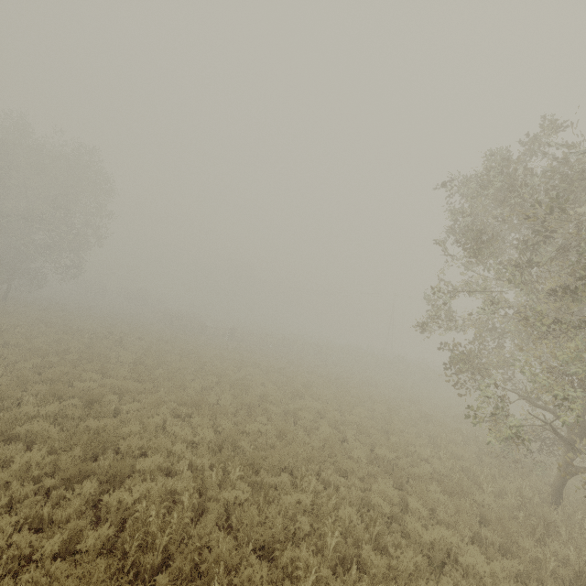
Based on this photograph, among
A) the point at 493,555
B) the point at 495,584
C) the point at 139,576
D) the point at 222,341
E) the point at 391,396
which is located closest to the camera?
the point at 139,576

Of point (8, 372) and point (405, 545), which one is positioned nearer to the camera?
point (405, 545)

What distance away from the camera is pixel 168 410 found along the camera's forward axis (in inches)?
402

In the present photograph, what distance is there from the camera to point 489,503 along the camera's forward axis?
26.6 feet

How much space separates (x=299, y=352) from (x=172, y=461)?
91.3 feet

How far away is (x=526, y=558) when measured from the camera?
20.0 ft

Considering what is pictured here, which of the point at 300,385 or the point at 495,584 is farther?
the point at 300,385

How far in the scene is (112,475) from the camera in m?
6.35

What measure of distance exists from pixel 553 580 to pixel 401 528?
2.92 meters

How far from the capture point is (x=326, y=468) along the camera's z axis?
29.0 ft

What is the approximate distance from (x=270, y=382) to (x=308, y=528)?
11.4 m

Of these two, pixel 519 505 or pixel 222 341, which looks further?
pixel 222 341

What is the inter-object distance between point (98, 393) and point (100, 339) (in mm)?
10078

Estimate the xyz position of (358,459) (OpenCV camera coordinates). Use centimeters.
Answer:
(212, 538, 948)

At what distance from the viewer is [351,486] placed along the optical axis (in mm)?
8039

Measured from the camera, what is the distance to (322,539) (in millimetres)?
5637

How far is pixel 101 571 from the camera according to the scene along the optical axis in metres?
3.91

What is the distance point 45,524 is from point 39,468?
56.9 inches

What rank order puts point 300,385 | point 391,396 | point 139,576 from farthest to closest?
point 391,396 → point 300,385 → point 139,576

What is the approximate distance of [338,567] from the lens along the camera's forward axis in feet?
16.8
